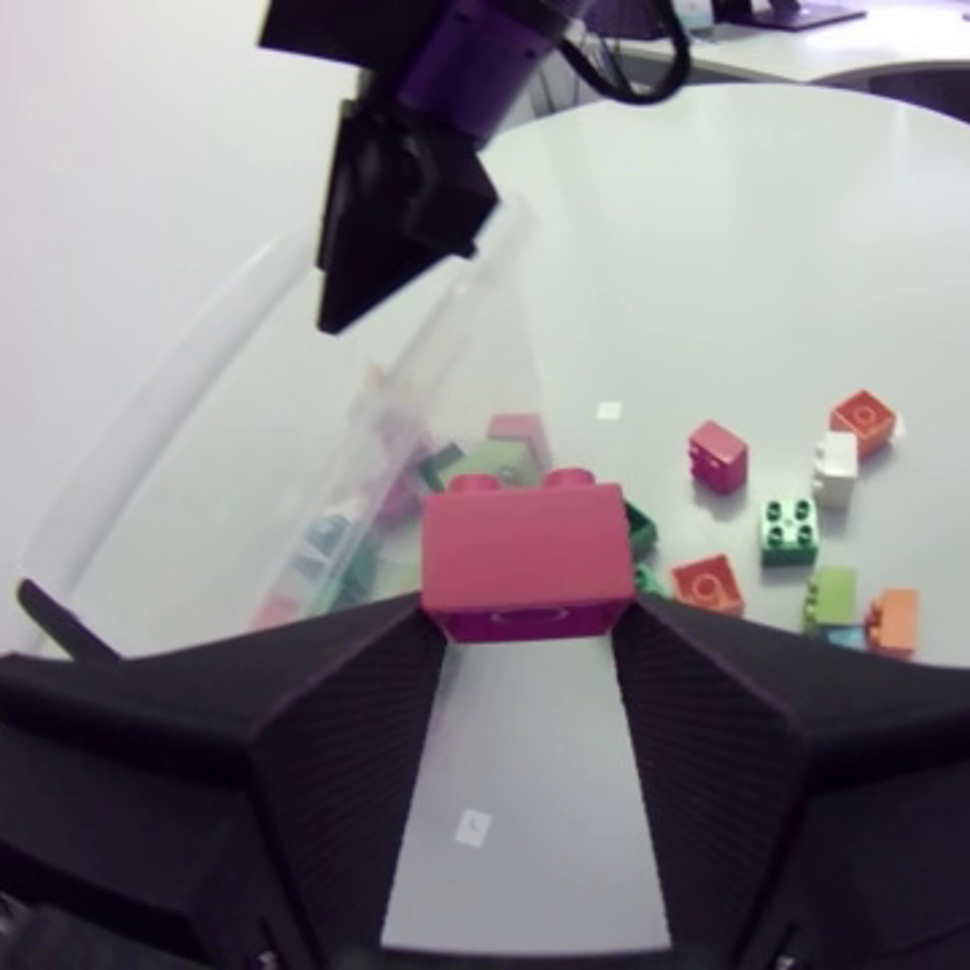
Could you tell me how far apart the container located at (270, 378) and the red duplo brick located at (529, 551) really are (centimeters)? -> 31.3
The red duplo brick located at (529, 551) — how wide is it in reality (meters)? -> 0.034
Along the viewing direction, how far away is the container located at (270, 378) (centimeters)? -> 36.1
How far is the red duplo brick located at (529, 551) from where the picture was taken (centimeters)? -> 9.9
